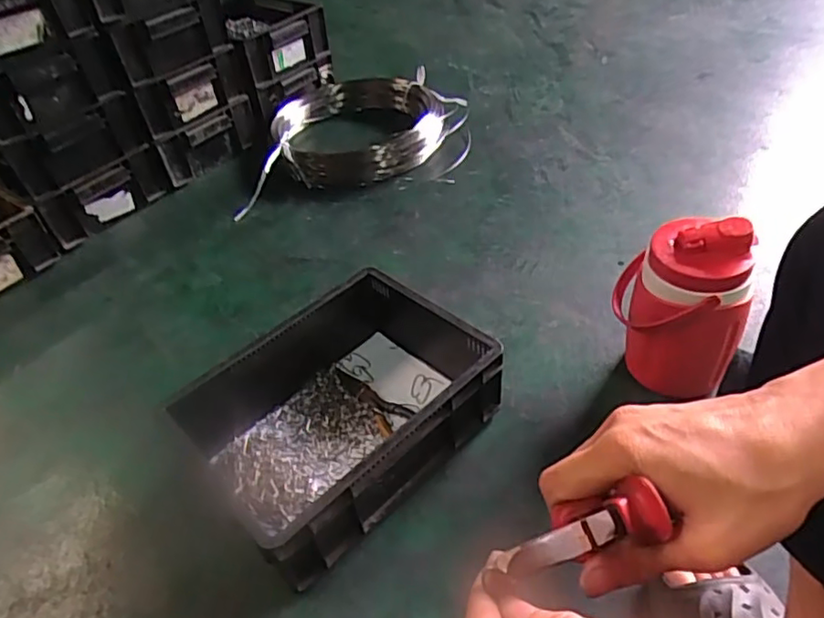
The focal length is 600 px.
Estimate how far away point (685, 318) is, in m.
0.656
